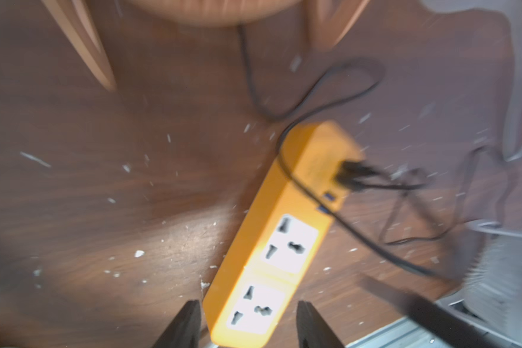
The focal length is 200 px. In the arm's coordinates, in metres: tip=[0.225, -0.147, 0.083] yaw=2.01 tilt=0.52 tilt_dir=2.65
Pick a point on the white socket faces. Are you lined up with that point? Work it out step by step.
White socket faces: at (289, 245)
Spot straight below the gripper: (211, 243)
Error right in the picture ≈ 0.051 m
Error up in the picture ≈ 0.002 m
Picture right, in the arm's axes = (cos(yaw), sin(yaw)) = (cos(2.01), sin(2.01)) = (-0.425, 0.905)
Picture up, in the arm's axes = (-sin(yaw), cos(yaw)) = (-0.905, -0.425)
Move = error right * picture right + error up * picture up = 0.051 * (-0.425, 0.905) + 0.002 * (-0.905, -0.425) = (-0.023, 0.045) m
Goal = tip + move = (0.225, -0.147) + (-0.023, 0.045) = (0.202, -0.102) m
Distance to move = sqrt((-0.023)^2 + 0.045^2) = 0.051 m
Lined up (within 0.02 m)? 0.051 >= 0.02, so no
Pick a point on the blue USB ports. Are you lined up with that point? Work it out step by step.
Blue USB ports: at (329, 196)
Spot straight below the gripper: (211, 243)
Error right in the picture ≈ 0.081 m
Error up in the picture ≈ 0.034 m
Picture right, in the arm's axes = (cos(yaw), sin(yaw)) = (cos(2.01), sin(2.01)) = (-0.425, 0.905)
Picture up, in the arm's axes = (-sin(yaw), cos(yaw)) = (-0.905, -0.425)
Move = error right * picture right + error up * picture up = 0.081 * (-0.425, 0.905) + 0.034 * (-0.905, -0.425) = (-0.065, 0.059) m
Goal = tip + move = (0.225, -0.147) + (-0.065, 0.059) = (0.160, -0.088) m
Distance to move = sqrt((-0.065)^2 + 0.059^2) = 0.088 m
Lined up (within 0.02 m)? 0.088 >= 0.02, so no
